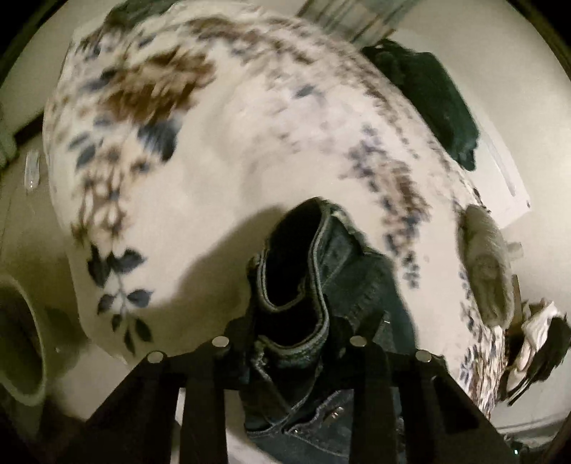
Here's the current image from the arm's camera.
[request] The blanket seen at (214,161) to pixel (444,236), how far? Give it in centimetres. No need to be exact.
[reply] 40
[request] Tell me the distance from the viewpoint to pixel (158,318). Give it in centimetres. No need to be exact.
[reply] 12
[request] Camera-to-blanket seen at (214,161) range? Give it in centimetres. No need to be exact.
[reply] 17
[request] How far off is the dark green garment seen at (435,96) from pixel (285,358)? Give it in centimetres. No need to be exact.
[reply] 131
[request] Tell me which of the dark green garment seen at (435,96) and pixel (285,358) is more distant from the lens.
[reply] dark green garment seen at (435,96)
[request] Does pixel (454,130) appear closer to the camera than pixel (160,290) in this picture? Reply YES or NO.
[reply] NO
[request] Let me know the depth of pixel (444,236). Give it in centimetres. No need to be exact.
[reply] 33
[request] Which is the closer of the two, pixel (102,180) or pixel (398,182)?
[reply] pixel (102,180)
